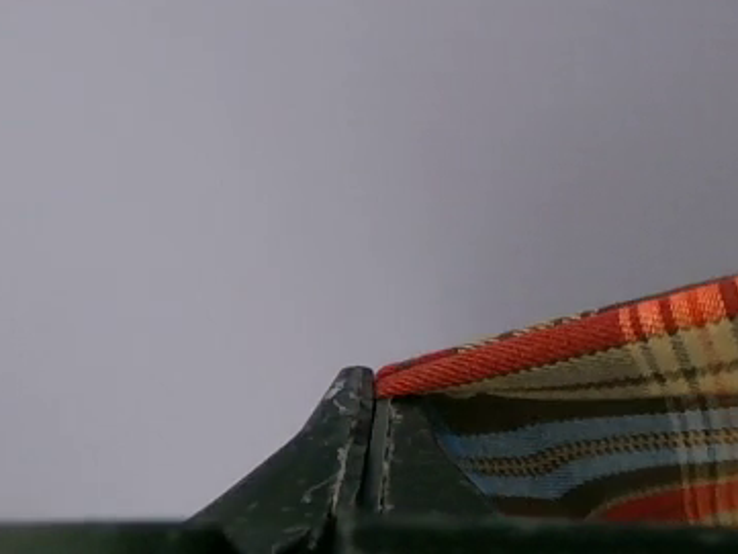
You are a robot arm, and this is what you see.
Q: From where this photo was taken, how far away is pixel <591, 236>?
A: About 10.1in.
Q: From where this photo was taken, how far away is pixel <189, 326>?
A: About 11.9in.
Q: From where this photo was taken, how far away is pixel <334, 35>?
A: About 9.3in.
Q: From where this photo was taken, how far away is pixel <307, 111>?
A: About 9.9in.
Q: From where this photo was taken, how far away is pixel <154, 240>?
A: About 11.2in.
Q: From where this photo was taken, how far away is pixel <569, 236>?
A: About 10.2in.
